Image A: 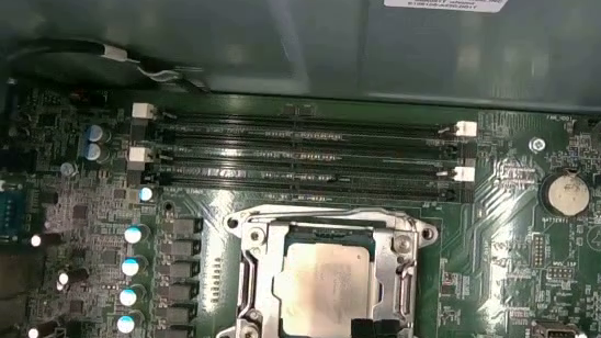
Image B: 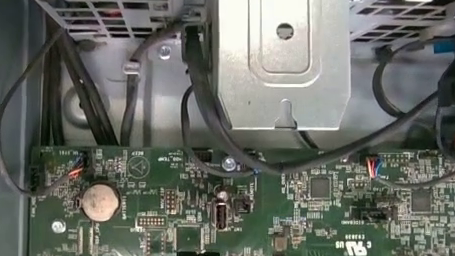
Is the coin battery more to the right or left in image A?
Right.
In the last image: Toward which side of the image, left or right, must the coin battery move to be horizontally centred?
Right.
